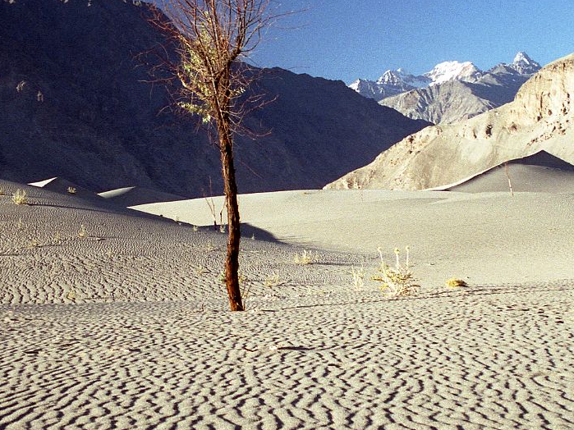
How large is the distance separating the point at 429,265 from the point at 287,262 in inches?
169

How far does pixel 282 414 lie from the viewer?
508 centimetres

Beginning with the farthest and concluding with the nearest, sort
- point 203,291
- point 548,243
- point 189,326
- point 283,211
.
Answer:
point 283,211, point 548,243, point 203,291, point 189,326

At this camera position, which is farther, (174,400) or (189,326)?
(189,326)

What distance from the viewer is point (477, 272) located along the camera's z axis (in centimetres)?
1918

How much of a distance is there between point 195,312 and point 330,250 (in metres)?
13.7

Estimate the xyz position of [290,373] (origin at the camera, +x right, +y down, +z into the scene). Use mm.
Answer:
(32, 1461, 6391)

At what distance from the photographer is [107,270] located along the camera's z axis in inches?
689

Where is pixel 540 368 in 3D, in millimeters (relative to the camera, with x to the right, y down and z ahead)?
(2308, 1401, 6218)

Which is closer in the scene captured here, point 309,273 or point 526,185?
point 309,273

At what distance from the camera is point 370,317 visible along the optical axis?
9.94 metres

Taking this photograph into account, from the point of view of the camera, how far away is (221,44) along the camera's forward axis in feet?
35.6

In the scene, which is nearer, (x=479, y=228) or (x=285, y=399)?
(x=285, y=399)

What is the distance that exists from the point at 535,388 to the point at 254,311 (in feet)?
20.2

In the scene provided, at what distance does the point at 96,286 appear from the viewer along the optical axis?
15.6 metres

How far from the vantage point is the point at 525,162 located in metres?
61.5

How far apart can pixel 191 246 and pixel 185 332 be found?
40.7 feet

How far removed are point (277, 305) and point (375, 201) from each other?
1003 inches

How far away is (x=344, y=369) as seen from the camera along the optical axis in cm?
652

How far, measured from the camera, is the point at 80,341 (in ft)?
27.6

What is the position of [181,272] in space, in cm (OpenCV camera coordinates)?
(-264, 146, 1772)

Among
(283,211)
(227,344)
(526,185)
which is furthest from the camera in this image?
(526,185)

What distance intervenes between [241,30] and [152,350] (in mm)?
5281
